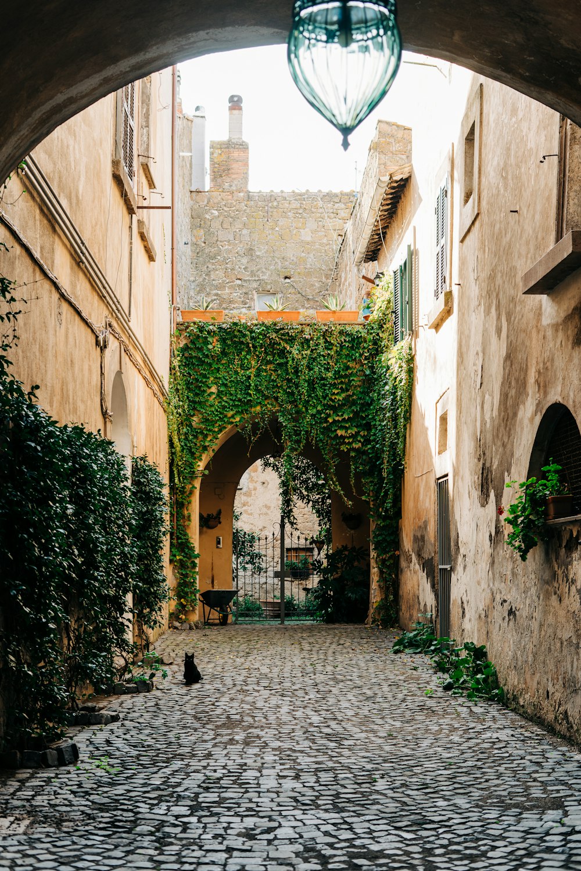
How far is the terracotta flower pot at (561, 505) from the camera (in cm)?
621.1
